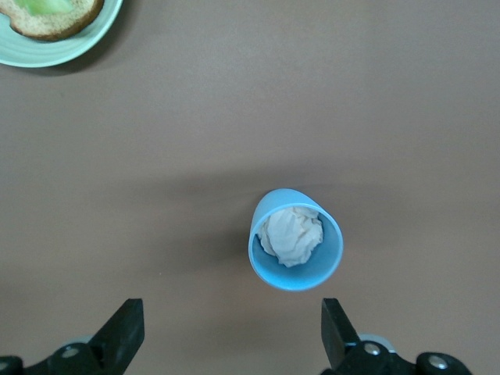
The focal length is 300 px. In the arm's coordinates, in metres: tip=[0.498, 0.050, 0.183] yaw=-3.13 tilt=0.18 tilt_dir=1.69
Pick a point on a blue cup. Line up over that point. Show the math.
Blue cup: at (305, 276)
Where the gripper would land: (239, 201)
Gap right in the image ≈ 0.059 m
Gap up in the image ≈ -0.047 m
Image right, in the arm's axes = (cos(yaw), sin(yaw)) = (cos(-3.13), sin(-3.13)) = (-1.000, -0.012)
Image up, in the arm's axes = (-sin(yaw), cos(yaw)) = (0.012, -1.000)
Move = gap right × image right + gap up × image up = 0.059 × (-1.000, -0.012) + (-0.047) × (0.012, -1.000) = (-0.060, 0.046) m
Target = tip + move = (0.498, 0.050) + (-0.060, 0.046) = (0.438, 0.096) m
Distance to move = √((-0.060)² + 0.046²) = 0.076 m
Lined up to begin with (within 0.02 m)? 0.076 ≥ 0.02, so no
